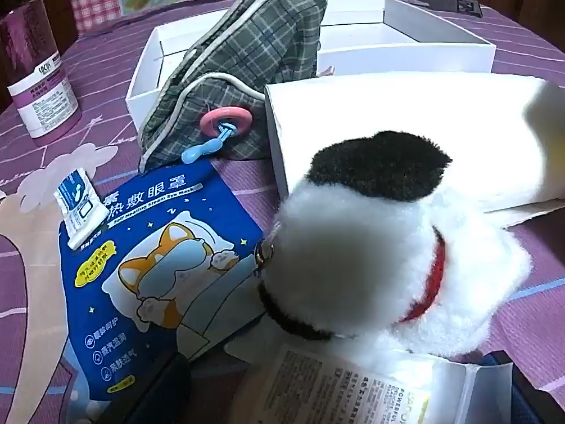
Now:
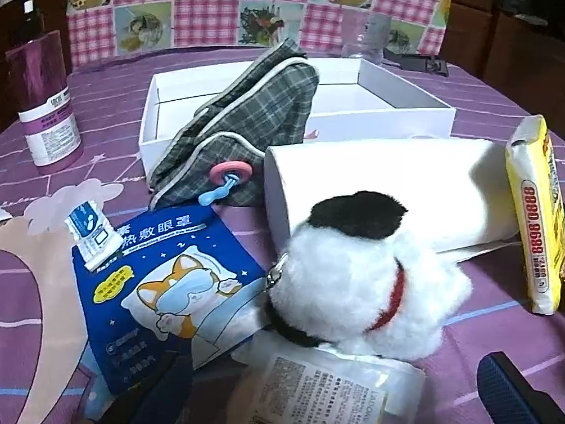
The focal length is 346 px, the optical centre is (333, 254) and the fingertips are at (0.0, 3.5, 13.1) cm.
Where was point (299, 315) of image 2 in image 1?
[299, 304]
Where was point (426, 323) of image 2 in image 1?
[471, 315]
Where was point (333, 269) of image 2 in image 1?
[343, 244]
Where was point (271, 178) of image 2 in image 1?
[270, 124]
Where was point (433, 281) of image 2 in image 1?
[483, 259]
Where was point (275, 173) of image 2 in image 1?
[271, 117]
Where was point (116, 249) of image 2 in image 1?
[100, 221]
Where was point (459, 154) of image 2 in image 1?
[509, 90]
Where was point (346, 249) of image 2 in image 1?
[361, 215]
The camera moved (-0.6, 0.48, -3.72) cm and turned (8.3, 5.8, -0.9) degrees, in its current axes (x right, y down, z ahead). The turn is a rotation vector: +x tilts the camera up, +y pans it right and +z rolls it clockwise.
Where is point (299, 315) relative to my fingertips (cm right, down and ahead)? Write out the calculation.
Same point in image 1: (299, 304)
Lens distortion: small
With the camera's turn undone = (299, 304) rotated by (-8.3, -5.8, 0.9) degrees = (260, 357)
Parallax in y = 357 - 315 = 42 px
Pixels from centre = 357 - 254 = 103 px
Depth = (focal length · move down - pixels from centre · move ahead) / parallax = (346 · 0.48 - 103 · (-3.72)) / 42 = (166.08 - (-383.16)) / 42 = 549.24 / 42 = 13.1 cm
Right of the camera = (x - centre x) · depth / focal length = (299 - 333) · 13.1 / 346 = -1.3 cm
Down from the camera = (y - centre y) · depth / focal length = (315 - 254) · 13.1 / 346 = 2.3 cm
From the fingertips = (right, down, depth) - fingertips = (-1.3, 2.3, 13.1) - (0.0, 3.5, 13.1) = (-1.3, -1.2, 0.0) cm
Would closing now pinch that exact spot? maybe
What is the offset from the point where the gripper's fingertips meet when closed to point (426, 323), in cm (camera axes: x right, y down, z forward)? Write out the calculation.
Same point in image 1: (471, 315)
Lens distortion: small
With the camera's turn undone = (471, 315) rotated by (-8.3, -5.8, 0.9) degrees = (435, 367)
Parallax in y = 367 - 323 = 44 px
Pixels from centre = 367 - 254 = 113 px
Depth = (focal length · move down - pixels from centre · move ahead) / parallax = (346 · 0.48 - 113 · (-3.72)) / 44 = (166.08 - (-420.36)) / 44 = 586.44 / 44 = 13.3 cm
Right of the camera = (x - centre x) · depth / focal length = (426 - 333) · 13.3 / 346 = 3.6 cm
Down from the camera = (y - centre y) · depth / focal length = (323 - 254) · 13.3 / 346 = 2.7 cm
From the fingertips = (right, down, depth) - fingertips = (3.6, 2.7, 13.3) - (0.0, 3.5, 13.1) = (3.6, -0.8, 0.2) cm
Would closing now pinch that exact spot? maybe
